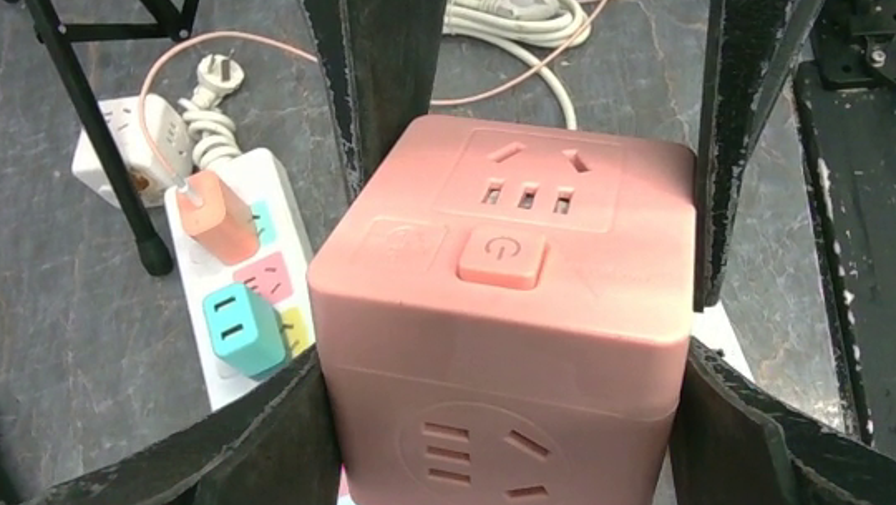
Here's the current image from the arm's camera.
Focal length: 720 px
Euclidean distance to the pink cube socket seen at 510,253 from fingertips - 1.7 inches
